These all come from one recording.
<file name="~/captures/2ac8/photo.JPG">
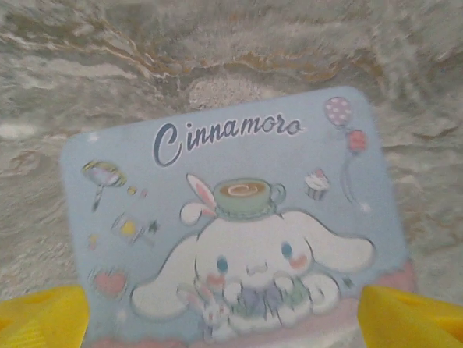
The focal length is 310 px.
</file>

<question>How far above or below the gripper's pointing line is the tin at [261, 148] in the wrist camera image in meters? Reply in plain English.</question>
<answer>To line the gripper up with the tin at [261, 148] in its own frame, it must move 0.020 metres up.</answer>
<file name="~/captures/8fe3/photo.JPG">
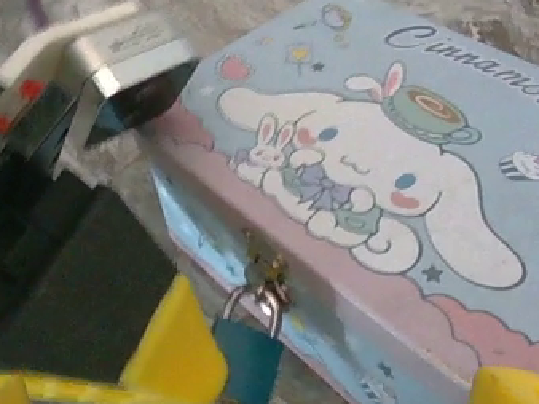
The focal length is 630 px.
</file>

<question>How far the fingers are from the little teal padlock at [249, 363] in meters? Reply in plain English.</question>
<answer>Straight-line range from the fingertips to the little teal padlock at [249, 363]: 0.104 metres.</answer>
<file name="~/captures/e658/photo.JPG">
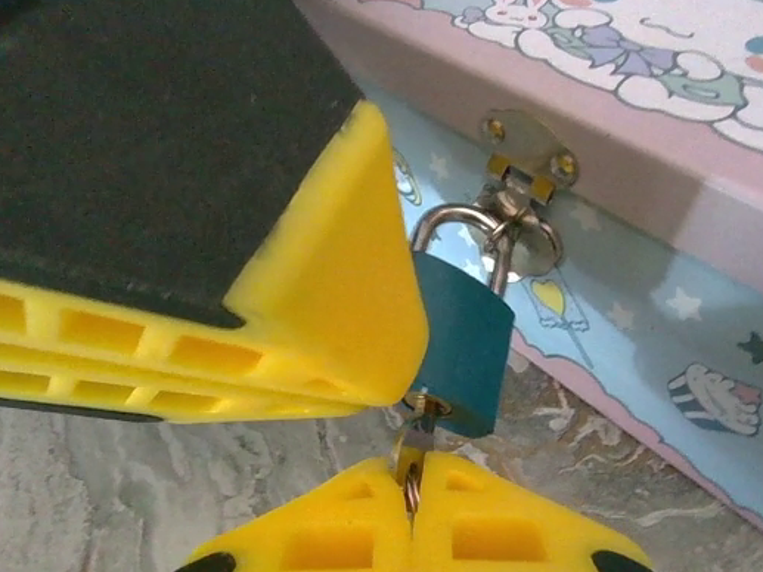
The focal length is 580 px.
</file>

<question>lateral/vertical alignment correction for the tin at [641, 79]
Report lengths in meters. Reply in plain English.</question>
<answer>The horizontal and vertical correction to target the tin at [641, 79] is 0.041 metres to the right and 0.059 metres up.</answer>
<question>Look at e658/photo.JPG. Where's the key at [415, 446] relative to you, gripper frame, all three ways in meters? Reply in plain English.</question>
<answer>Expressed in the hand's own frame, the displacement to the key at [415, 446] is 0.000 metres to the right, 0.009 metres up and 0.000 metres forward.</answer>
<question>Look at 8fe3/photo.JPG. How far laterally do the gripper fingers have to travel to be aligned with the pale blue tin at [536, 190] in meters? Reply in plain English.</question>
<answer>The lateral move that lines the hand up with the pale blue tin at [536, 190] is 0.092 metres to the right.</answer>
